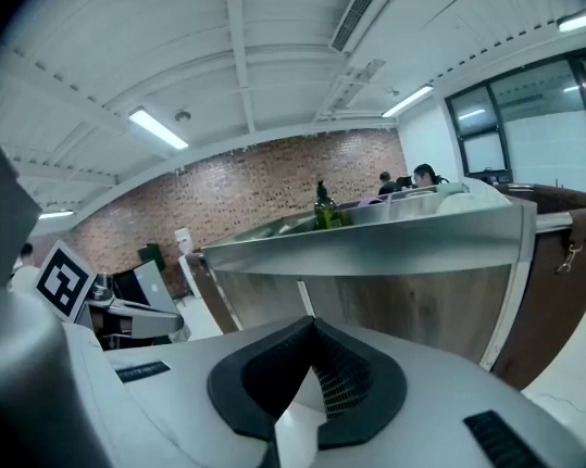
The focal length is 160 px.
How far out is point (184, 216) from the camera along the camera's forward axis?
4.093 metres

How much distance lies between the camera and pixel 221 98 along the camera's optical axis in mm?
2499

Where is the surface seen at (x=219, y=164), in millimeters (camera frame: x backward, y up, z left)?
(-4011, 1829, 1977)

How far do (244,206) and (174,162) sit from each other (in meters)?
2.388

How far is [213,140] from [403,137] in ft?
18.781

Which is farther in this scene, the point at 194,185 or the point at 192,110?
the point at 194,185

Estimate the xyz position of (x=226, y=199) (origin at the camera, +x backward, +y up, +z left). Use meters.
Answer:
(-4.152, 0.909, 1.749)

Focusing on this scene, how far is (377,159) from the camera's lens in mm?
4221

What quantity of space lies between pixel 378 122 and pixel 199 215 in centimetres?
581.6

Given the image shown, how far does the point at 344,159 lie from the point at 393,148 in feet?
5.774

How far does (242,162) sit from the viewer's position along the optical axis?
4.046m

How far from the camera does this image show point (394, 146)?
4171 millimetres

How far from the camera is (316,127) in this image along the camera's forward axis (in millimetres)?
3970

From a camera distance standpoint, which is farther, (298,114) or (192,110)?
(298,114)

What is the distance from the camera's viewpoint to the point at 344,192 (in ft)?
14.145

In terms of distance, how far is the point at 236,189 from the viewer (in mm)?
4136

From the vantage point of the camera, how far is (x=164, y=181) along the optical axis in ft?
12.820

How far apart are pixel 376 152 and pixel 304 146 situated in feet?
7.114

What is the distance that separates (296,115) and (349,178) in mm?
2225

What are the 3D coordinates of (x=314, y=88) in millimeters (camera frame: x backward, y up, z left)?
(-2739, 3056, -383)

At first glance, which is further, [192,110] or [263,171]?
[263,171]
